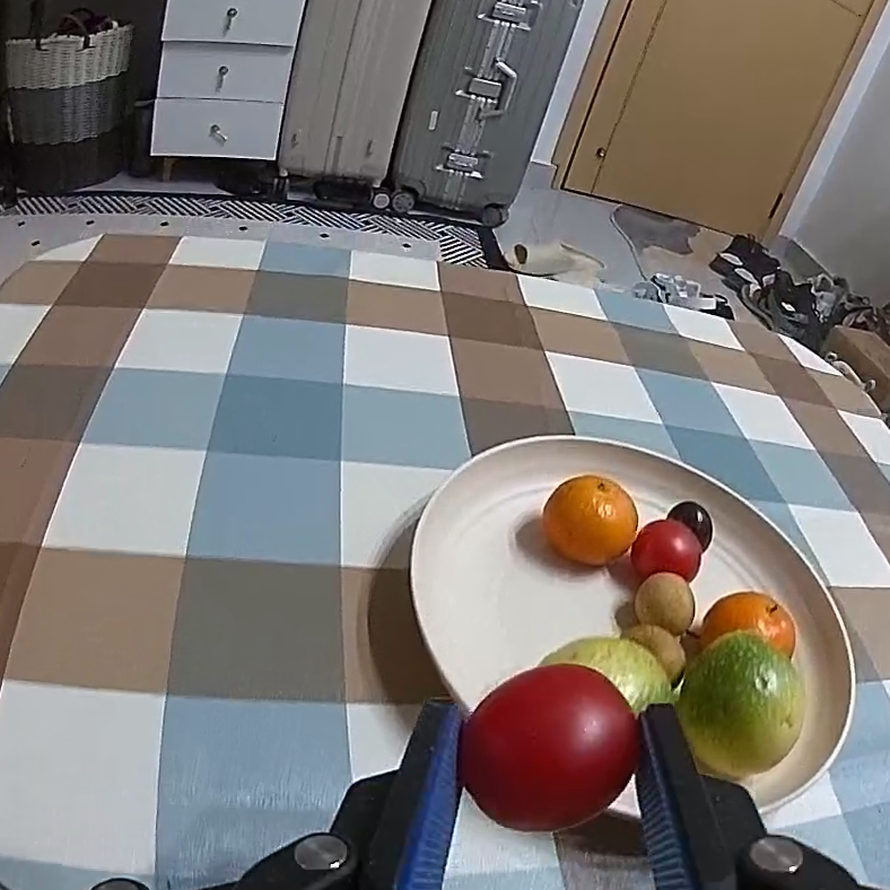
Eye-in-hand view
Operator: Starting at the red tomato located at [552, 743] in the picture, which direction, right or left, leads horizontally to the dark fruit located at [690, 514]?
Robot: right
Operator: Pulled directly away from the camera, would the dark fruit located at [690, 514] lead the way ahead of the red tomato located at [552, 743]?
Robot: yes
Operator: In the camera's image, would moving the red tomato located at [552, 743] straight to the left head it toward the dark fruit located at [690, 514]?
Robot: no
Operator: In OpenGL-style texture coordinates with v = 0 at the bottom of the image, which has the smaller v, the red tomato located at [552, 743] or the dark fruit located at [690, 514]?
Robot: the red tomato
